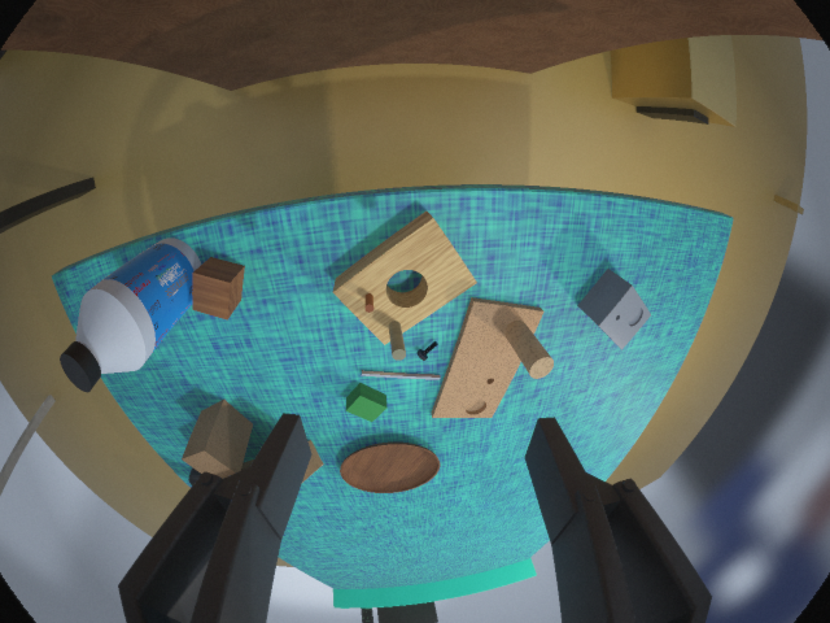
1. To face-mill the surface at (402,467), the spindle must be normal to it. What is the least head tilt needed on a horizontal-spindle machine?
90°
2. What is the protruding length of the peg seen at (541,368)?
2.4 inches
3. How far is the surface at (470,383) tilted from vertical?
90°
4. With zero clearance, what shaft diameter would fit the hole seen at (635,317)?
1.0 inches
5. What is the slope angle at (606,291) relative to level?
90°
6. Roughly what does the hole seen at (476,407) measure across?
1.0 inches
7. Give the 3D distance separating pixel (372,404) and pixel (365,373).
1.4 inches
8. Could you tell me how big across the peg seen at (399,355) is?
0.4 inches
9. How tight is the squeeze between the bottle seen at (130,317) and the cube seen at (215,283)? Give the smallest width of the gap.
0.2 inches
